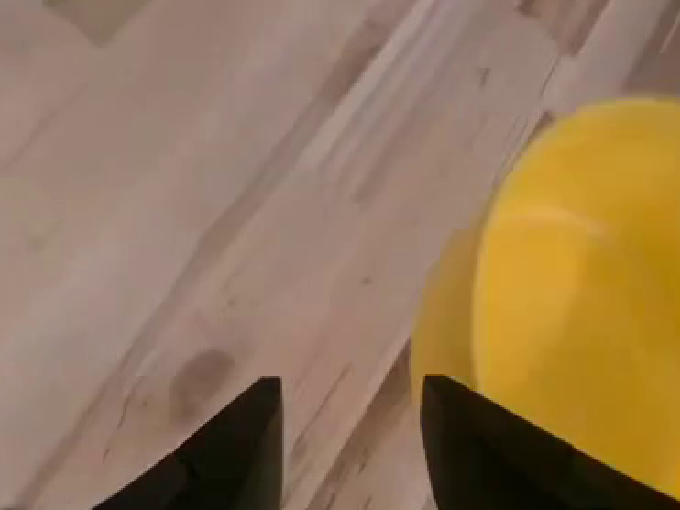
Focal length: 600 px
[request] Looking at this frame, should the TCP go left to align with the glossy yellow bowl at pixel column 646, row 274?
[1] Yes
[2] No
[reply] 2
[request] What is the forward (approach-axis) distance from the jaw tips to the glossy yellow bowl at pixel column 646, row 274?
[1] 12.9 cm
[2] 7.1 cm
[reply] 2
